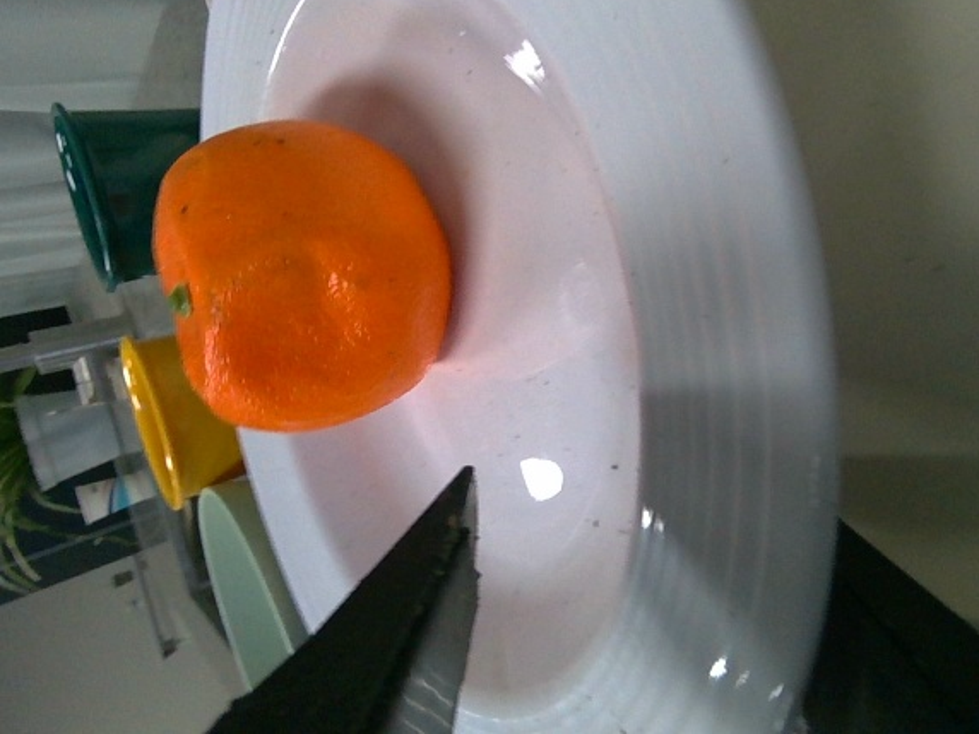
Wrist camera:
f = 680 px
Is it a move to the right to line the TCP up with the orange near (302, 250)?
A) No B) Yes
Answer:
A)
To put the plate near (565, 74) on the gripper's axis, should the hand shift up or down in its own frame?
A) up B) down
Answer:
A)
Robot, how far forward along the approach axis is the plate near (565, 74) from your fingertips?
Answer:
1.5 centimetres
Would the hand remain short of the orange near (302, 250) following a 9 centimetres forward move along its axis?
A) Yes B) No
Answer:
B)
